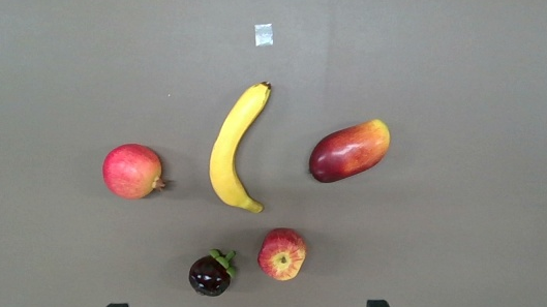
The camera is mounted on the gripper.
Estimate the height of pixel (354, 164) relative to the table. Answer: 2.2 inches.
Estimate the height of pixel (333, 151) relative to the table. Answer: 2.1 inches.
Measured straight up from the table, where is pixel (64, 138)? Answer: 0.0 inches.
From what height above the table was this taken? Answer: 23.2 inches.
